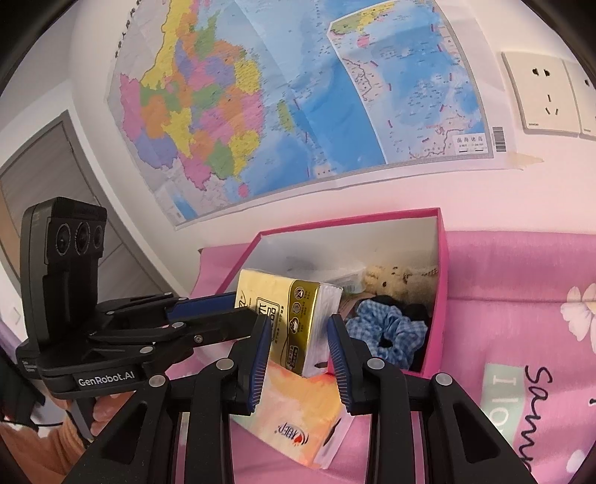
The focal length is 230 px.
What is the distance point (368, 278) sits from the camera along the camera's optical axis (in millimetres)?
292

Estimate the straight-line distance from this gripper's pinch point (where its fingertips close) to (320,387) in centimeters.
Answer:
9.4

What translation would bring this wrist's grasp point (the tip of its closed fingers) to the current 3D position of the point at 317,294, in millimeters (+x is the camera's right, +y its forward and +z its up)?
(7, -16, 21)

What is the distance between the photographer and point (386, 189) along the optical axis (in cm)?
27.0

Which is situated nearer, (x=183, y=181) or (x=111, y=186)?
(x=183, y=181)

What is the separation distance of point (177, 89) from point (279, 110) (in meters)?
0.25

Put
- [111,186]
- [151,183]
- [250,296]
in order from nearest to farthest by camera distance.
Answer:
1. [250,296]
2. [151,183]
3. [111,186]

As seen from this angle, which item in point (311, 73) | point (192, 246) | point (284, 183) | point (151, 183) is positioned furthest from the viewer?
point (192, 246)

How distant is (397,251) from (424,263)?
3.9 centimetres

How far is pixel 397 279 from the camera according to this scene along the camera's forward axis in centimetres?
24.5

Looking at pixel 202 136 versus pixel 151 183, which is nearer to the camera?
pixel 202 136

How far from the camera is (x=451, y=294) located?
233mm

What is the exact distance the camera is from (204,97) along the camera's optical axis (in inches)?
11.51

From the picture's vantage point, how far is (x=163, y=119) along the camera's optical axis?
1.250ft

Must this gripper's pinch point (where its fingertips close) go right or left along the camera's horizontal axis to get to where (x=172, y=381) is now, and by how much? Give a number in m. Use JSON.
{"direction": "left", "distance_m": 0.049}

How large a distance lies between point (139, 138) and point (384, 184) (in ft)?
2.24

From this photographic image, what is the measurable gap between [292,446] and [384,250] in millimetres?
248

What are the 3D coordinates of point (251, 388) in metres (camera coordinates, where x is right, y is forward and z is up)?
(-0.016, 0.068, -0.043)

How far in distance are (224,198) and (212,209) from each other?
0.08 meters

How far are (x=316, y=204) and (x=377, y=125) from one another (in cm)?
16.3

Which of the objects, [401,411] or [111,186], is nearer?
[401,411]

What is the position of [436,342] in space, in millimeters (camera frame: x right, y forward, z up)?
(101, 142, -60)

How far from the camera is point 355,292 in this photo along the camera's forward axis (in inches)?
10.15

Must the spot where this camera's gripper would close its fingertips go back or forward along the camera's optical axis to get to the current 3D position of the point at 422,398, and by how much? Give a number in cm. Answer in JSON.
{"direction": "back", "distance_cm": 7.0}

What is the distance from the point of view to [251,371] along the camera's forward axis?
0.07 meters

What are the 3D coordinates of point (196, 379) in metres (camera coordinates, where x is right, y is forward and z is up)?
(-0.035, 0.064, -0.039)

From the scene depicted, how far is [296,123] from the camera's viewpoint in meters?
0.26
